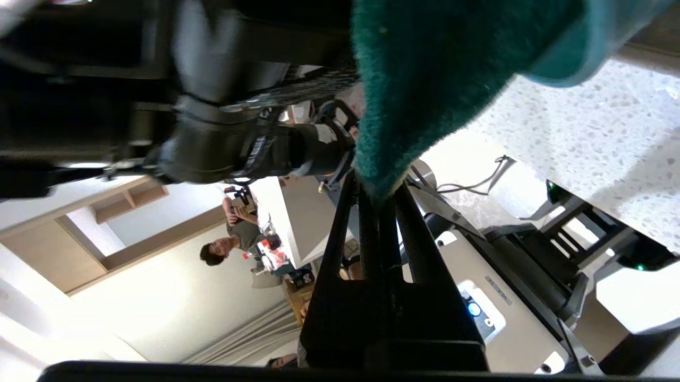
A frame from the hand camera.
<question>Would you say the spot at pixel (66, 324) is behind the spot at pixel (519, 192), depth-wise, from the camera's view?</question>
<answer>yes</answer>
<question>Would you say the spot at pixel (638, 103) is behind the spot at pixel (18, 281), depth-wise, from the camera's view?</question>
<answer>no</answer>
<question>Would you say the spot at pixel (81, 283) is behind the spot at pixel (33, 323), depth-wise, from the camera's view?</question>
<answer>yes</answer>
